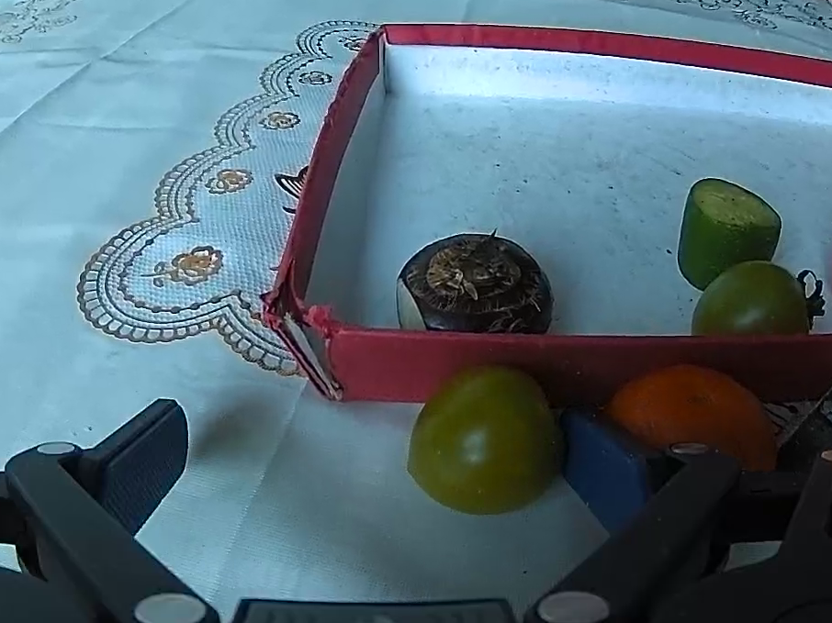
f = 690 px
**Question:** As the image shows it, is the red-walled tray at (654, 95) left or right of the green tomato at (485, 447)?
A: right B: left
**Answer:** A: right

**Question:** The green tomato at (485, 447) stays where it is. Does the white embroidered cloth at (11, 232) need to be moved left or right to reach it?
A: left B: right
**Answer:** B: right

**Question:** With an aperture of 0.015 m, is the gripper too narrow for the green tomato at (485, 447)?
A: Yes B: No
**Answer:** A: Yes

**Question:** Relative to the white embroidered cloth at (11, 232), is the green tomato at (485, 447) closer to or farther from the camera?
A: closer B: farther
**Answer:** A: closer

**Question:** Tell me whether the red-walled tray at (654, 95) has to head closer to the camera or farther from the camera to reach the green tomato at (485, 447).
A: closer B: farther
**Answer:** A: closer

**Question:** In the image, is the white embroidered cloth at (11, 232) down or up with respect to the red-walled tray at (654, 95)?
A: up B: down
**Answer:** B: down

